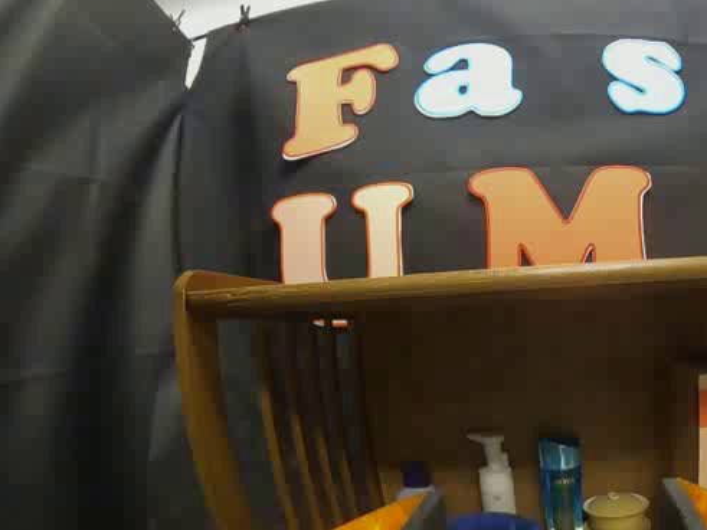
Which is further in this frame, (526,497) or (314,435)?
(526,497)

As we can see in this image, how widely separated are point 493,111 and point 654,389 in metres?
0.71

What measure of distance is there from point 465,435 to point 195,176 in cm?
94.6

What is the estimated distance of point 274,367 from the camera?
0.45 meters

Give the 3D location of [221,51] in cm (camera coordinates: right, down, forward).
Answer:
(-46.3, -70.5, 122.9)

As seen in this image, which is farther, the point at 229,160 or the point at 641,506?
the point at 229,160

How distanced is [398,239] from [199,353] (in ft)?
2.05

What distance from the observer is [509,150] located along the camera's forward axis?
35.08 inches

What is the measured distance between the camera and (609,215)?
2.568 ft

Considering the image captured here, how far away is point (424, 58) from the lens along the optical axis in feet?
3.33

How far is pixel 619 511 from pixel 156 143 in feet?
4.24

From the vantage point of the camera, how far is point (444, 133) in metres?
0.95

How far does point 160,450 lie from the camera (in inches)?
36.40

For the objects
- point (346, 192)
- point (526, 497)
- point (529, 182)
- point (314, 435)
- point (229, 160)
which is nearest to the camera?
point (314, 435)

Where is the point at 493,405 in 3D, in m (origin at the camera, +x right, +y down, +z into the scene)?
(0.178, 0.215, 0.582)

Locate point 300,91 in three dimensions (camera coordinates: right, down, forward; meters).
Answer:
(-0.167, -0.482, 1.102)

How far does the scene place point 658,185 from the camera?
0.77m

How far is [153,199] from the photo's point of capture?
1087 millimetres

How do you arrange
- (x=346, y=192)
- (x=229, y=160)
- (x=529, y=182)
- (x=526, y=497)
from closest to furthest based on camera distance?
(x=526, y=497) → (x=529, y=182) → (x=346, y=192) → (x=229, y=160)

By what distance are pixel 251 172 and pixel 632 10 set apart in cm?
103.7

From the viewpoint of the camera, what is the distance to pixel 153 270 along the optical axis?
41.27 inches

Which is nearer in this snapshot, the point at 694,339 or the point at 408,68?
the point at 694,339

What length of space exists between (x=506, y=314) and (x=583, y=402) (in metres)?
0.17
